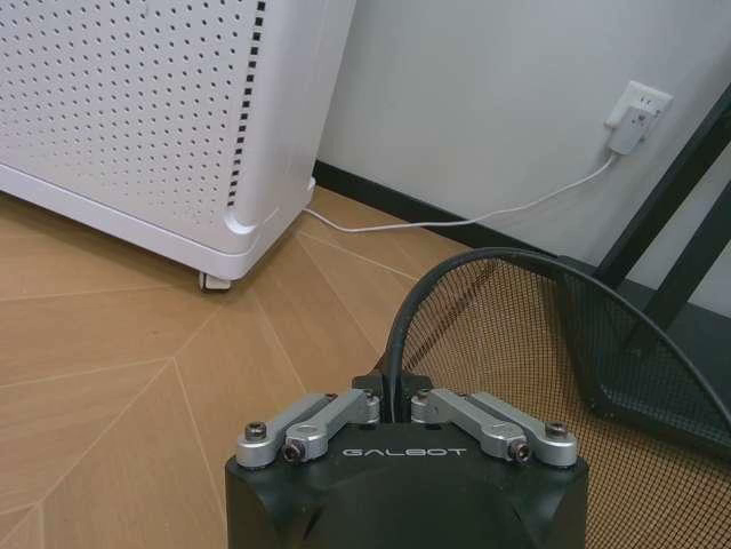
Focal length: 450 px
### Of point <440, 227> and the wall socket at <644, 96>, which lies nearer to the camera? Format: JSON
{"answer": "wall socket at <644, 96>"}

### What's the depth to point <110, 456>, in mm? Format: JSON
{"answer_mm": 446}

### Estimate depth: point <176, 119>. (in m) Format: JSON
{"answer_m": 0.515}

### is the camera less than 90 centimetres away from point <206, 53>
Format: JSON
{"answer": true}

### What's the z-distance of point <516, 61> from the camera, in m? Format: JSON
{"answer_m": 0.873}

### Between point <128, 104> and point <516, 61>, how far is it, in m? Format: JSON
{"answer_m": 0.707}

